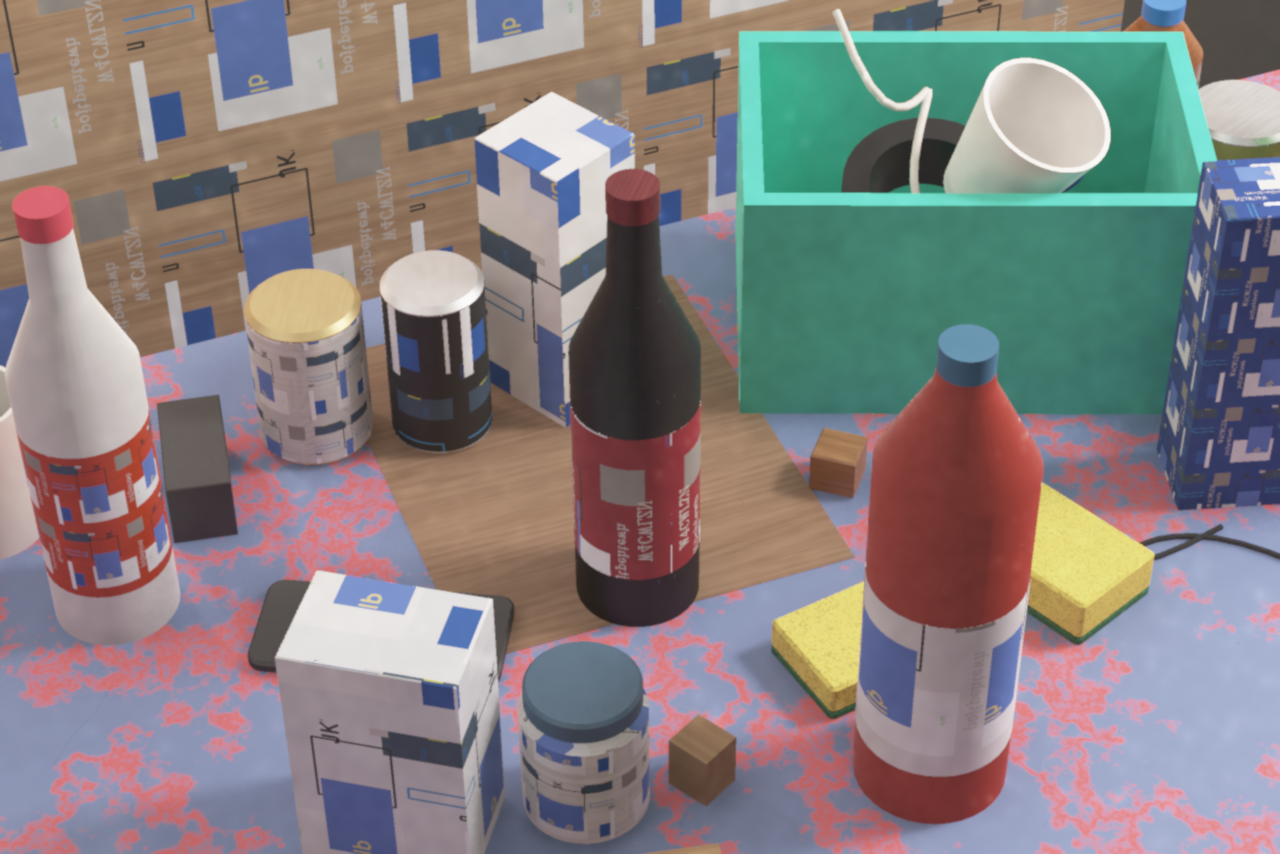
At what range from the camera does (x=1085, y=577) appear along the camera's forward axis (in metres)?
1.570

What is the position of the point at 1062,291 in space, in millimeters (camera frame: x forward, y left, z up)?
(1669, -269, 86)

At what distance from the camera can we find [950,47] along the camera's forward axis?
177.1 cm

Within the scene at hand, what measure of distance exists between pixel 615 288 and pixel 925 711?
0.942ft

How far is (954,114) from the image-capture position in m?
1.806

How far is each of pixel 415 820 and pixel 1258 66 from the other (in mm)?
2199

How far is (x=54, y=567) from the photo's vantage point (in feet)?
5.099

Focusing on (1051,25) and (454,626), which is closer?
(454,626)

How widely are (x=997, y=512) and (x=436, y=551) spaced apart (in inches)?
17.55

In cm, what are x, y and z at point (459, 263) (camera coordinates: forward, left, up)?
(166.5, 11.5, 10.4)

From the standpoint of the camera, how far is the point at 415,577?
1625 millimetres

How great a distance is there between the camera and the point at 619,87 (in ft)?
7.379

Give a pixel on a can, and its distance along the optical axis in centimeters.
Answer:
(437, 351), 165.1 centimeters

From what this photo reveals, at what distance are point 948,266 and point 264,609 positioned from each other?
1.567 ft

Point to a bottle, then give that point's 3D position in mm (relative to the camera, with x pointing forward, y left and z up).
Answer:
[945, 590], at (1351, -157, -84)

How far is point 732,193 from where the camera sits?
2.372m

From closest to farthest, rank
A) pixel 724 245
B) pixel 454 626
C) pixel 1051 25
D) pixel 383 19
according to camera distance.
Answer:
1. pixel 454 626
2. pixel 724 245
3. pixel 383 19
4. pixel 1051 25

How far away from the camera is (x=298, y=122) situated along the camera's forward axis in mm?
2144

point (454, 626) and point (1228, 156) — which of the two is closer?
point (454, 626)
